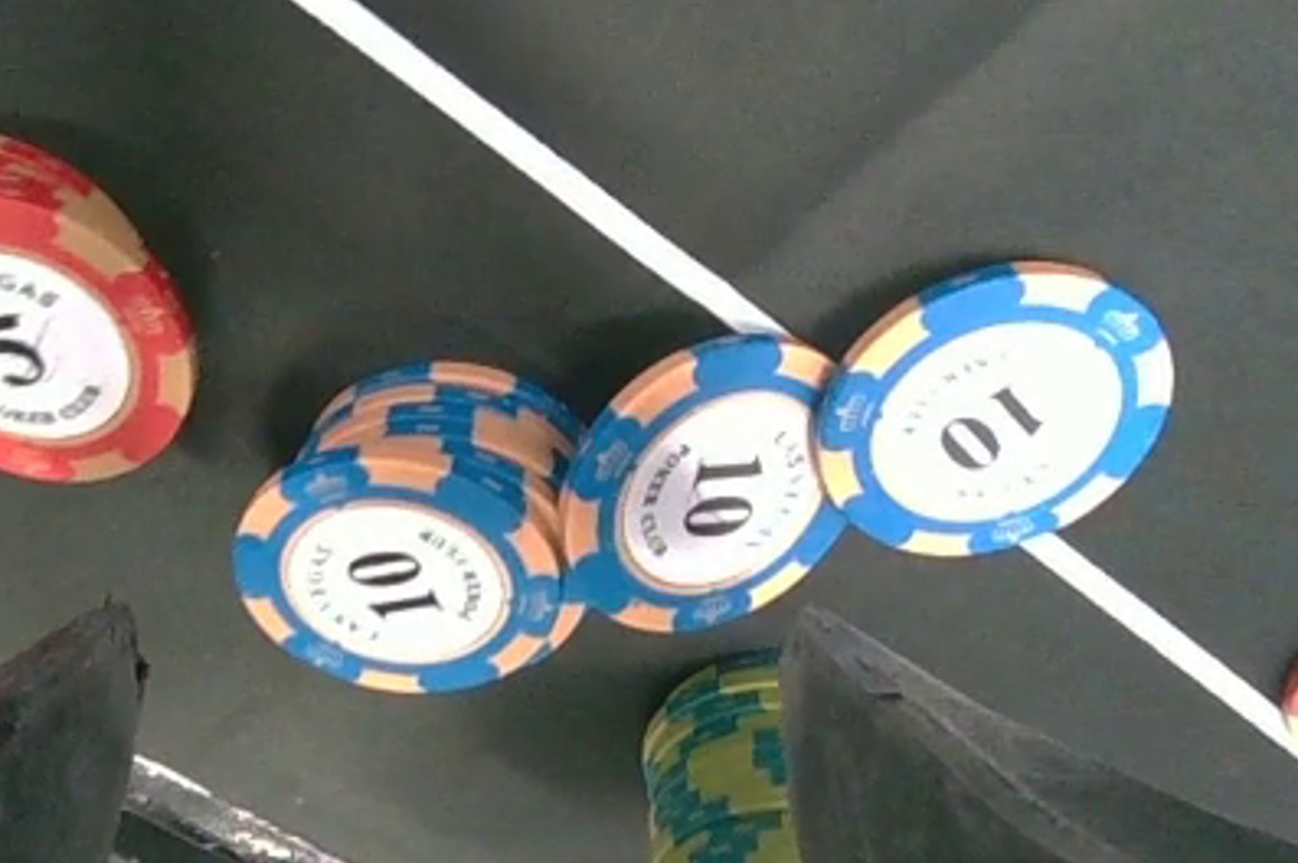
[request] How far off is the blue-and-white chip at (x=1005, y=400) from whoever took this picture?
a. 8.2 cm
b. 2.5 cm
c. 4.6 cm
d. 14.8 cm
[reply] d. 14.8 cm
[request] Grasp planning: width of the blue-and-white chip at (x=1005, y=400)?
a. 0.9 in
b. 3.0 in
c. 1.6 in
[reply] c. 1.6 in
